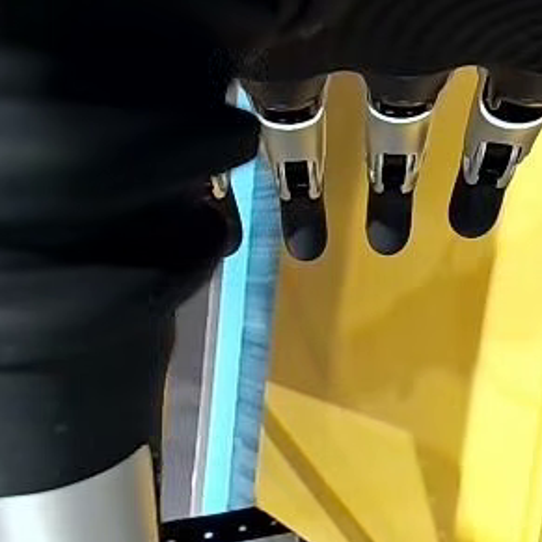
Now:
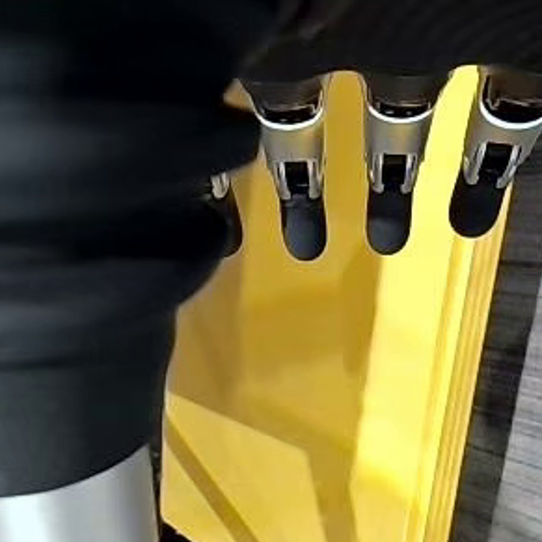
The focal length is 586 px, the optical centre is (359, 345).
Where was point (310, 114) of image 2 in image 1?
on the gripper
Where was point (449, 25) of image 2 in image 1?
on the gripper
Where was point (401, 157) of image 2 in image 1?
on the gripper
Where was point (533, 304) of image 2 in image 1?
out of view
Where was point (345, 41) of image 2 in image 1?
on the gripper
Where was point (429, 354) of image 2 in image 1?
out of view
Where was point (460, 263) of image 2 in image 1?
out of view
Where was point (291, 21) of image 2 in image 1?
on the gripper
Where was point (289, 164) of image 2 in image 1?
on the gripper
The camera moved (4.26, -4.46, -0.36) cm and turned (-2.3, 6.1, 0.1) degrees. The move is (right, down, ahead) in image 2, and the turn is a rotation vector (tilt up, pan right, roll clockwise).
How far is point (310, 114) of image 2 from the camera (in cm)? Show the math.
Same point in image 1: it moves with the camera, so can't triangulate
Depth by eye ~ 14.4 cm
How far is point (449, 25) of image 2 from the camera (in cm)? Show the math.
Same point in image 1: it moves with the camera, so can't triangulate
Depth by eye ~ 8.2 cm
